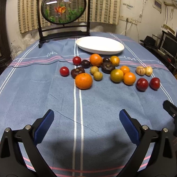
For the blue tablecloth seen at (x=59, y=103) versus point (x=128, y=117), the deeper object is the blue tablecloth seen at (x=59, y=103).
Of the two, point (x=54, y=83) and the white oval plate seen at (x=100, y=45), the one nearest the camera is point (x=54, y=83).
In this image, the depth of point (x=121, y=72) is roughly 22.2 centimetres.
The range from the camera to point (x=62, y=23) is 41.2 centimetres.
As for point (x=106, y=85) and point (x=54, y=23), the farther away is point (x=54, y=23).
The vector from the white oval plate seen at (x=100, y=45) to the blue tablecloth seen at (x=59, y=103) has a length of 39.2 centimetres.
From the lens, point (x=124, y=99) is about 19.3 centimetres away.
